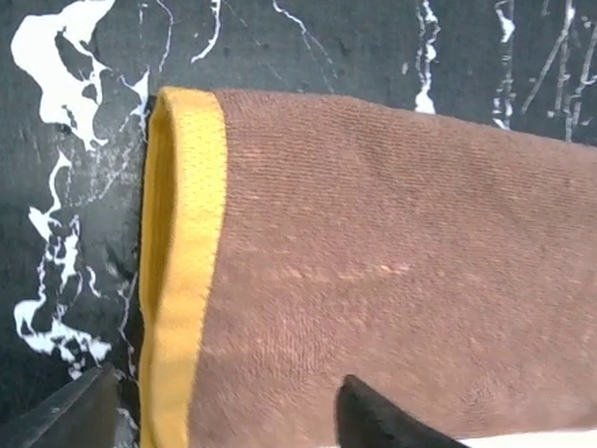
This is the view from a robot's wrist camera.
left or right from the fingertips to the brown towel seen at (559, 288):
right
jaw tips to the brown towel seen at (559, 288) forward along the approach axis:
77mm
